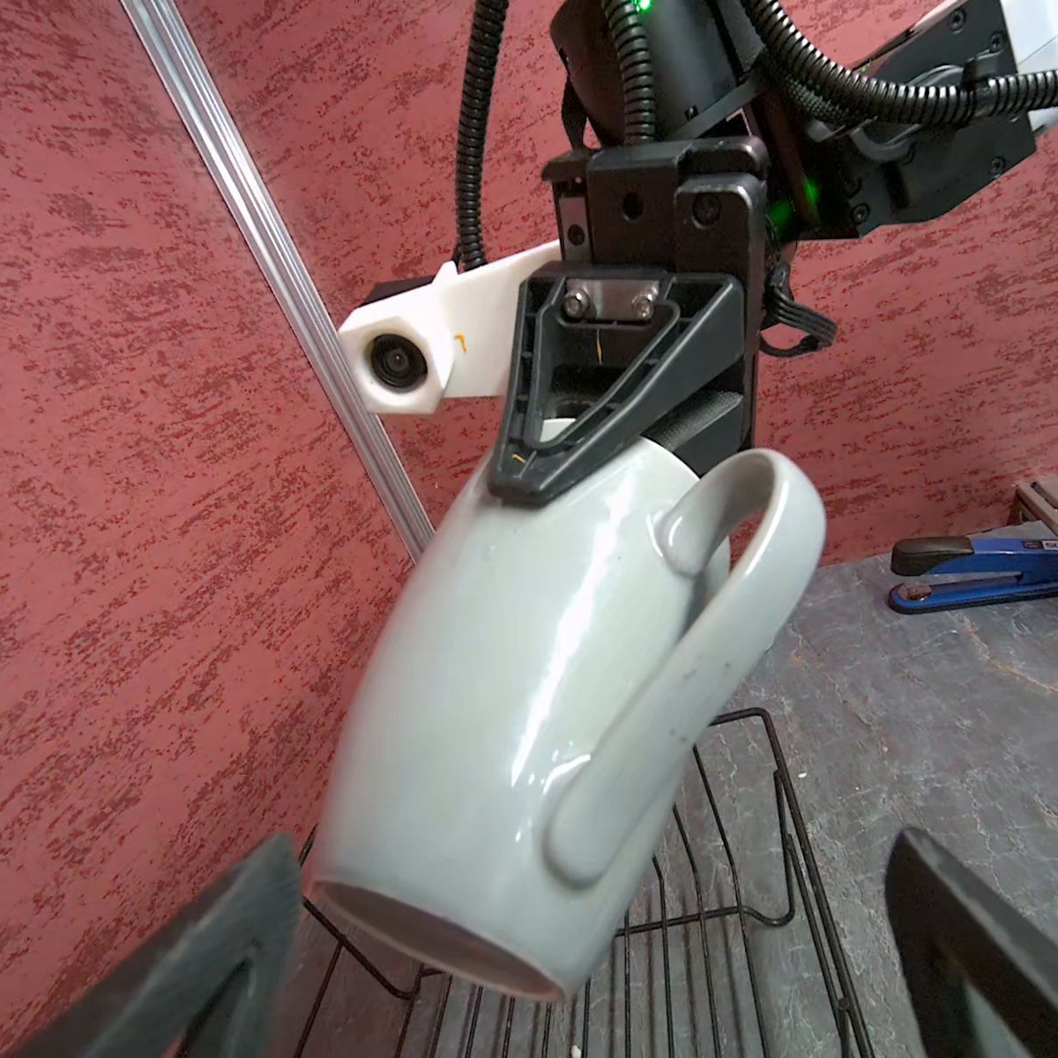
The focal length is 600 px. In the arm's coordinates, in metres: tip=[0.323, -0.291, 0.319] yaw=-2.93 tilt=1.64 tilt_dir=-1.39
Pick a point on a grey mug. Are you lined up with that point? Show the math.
Grey mug: pixel (547, 697)
Where the gripper would land if lowered vertically: (591, 860)
Error right in the picture ≈ -0.001 m
Error up in the picture ≈ 0.018 m
Picture right, in the arm's axes = (cos(yaw), sin(yaw)) = (cos(-2.93), sin(-2.93)) = (-0.978, -0.210)
Picture up, in the arm's axes = (-sin(yaw), cos(yaw)) = (0.210, -0.978)
Move = error right × picture right + error up × picture up = -0.001 × (-0.978, -0.210) + 0.018 × (0.210, -0.978) = (0.005, -0.017) m
Goal = tip + move = (0.323, -0.291) + (0.005, -0.017) = (0.328, -0.308) m
Distance to move = √(0.005² + (-0.017)²) = 0.018 m
Lined up (within 0.02 m)? 0.018 < 0.02, so yes
